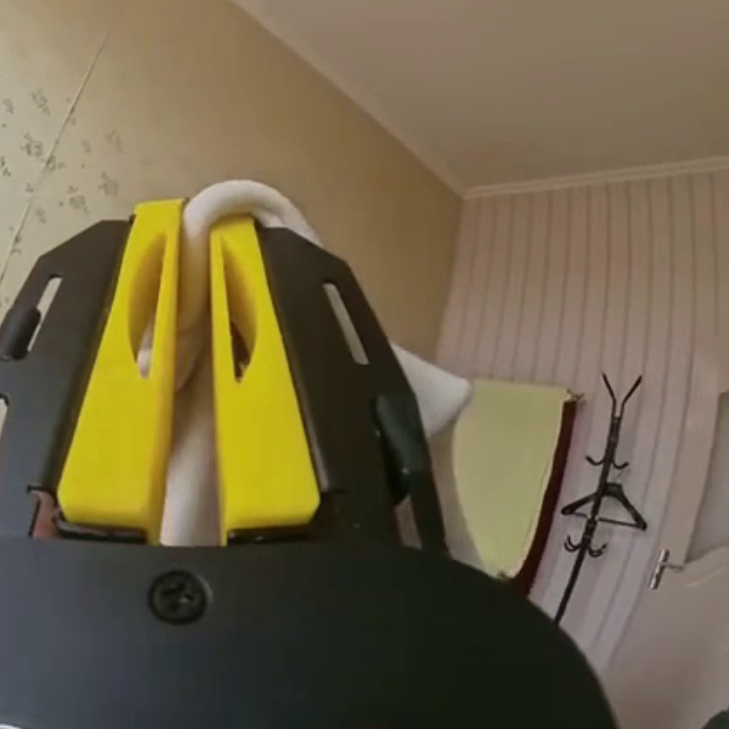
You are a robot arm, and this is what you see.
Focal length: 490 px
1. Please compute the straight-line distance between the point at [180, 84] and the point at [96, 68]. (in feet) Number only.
1.4
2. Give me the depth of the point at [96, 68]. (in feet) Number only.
5.2
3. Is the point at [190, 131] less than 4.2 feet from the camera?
nope
